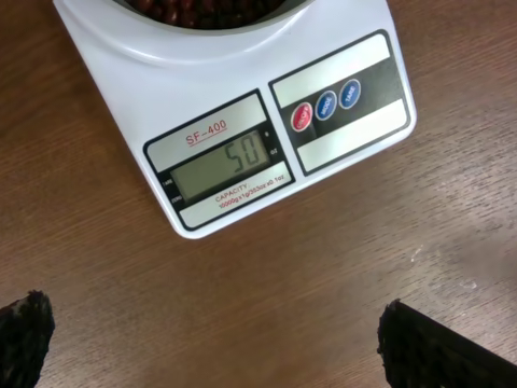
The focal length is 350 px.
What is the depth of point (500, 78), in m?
0.213
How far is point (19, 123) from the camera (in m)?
0.195
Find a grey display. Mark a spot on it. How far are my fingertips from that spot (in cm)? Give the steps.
Where the fingertips would meet: pixel (218, 319), depth ~ 9.5 cm
Grey display: pixel (239, 156), depth ~ 18.9 cm
Forward = object depth - fingertip depth = 18.9 - 9.5 = 9.4 cm
Right of the fingertips ~ 1.0 cm
Down from the fingertips ~ -5.4 cm
Straight-line distance = sqrt(forward**2 + right**2 + down**2) = sqrt(9.4**2 + 1.0**2 + (-5.4)**2) = 10.9 cm
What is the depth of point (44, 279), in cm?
21.0
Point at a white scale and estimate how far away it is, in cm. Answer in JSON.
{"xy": [254, 109], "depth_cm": 18.3}
